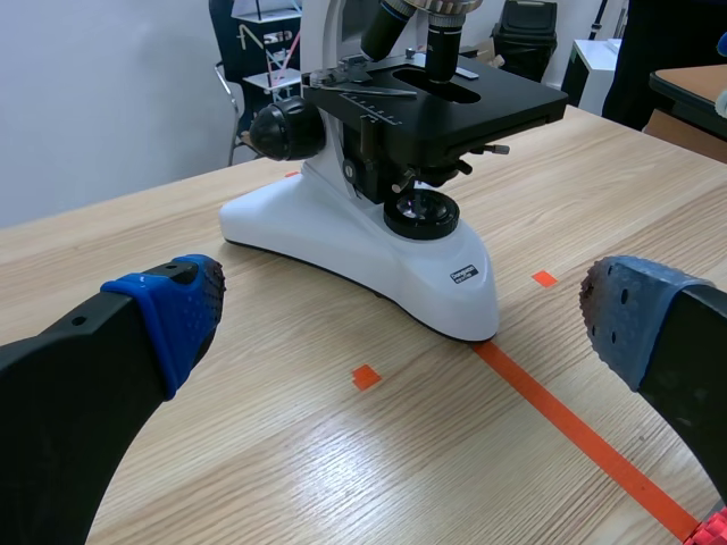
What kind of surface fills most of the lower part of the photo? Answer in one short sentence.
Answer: It is a light tabletop with a wood-grain pattern.
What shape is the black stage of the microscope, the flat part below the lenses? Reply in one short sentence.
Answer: The stage is a flat, roughly rectangular plate.
In the actual world, pixel (299, 348) is how far from the microscope @ (375, 244) in m? Return JSON.
Answer: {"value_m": 0.108}
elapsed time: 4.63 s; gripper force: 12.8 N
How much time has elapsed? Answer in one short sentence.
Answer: The elapsed time is 4.63 s.
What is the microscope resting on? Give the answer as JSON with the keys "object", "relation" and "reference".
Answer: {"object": "microscope", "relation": "on", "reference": "table"}
Checking: how far is the microscope @ (375, 244) from my camera right now in m? Return JSON.
Answer: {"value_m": 0.379}
